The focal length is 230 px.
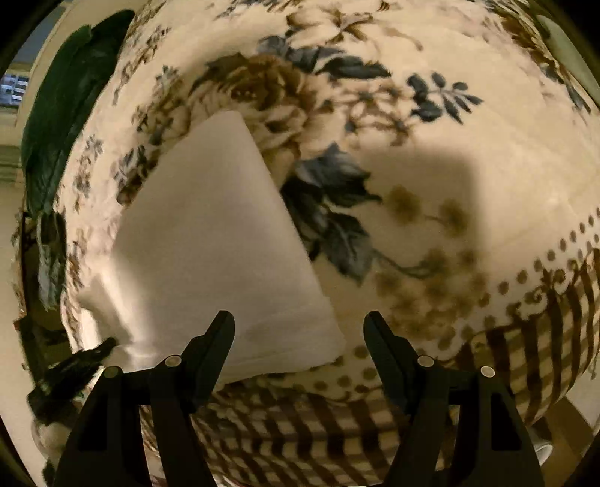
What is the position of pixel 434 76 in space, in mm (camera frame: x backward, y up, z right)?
(-100, 119, 92)

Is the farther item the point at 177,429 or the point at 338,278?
the point at 338,278

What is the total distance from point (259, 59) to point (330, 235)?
0.153 m

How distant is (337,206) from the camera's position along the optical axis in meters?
0.132

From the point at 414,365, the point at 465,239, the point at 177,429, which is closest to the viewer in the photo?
the point at 177,429

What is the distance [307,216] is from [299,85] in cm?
9.6

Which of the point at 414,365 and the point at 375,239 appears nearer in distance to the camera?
the point at 414,365

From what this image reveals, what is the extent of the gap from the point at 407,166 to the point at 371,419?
171 mm

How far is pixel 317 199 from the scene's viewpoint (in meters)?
0.135

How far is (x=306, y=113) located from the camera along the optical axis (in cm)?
13.3

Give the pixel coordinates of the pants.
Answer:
(210,239)

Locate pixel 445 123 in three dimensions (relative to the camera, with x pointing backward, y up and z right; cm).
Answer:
(-10.6, 8.1, 9.2)

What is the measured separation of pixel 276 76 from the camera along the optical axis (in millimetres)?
134

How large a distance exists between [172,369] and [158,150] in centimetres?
18.6

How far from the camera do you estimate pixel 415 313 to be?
12.3cm

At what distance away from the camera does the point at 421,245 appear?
11.9cm

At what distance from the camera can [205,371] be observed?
0.071m

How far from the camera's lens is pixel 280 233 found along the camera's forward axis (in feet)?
0.423

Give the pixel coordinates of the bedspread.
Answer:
(431, 157)
